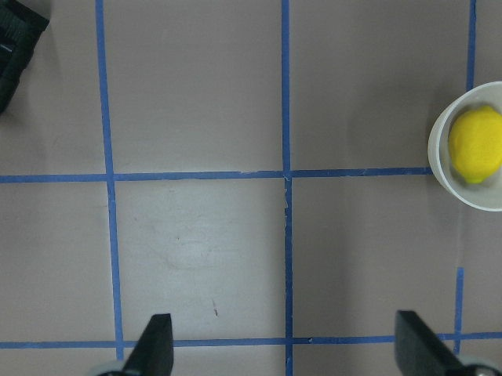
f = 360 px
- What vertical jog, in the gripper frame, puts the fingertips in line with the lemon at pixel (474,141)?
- 0.084 m up
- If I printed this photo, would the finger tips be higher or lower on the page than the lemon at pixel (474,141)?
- lower
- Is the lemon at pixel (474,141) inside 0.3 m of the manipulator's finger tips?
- no
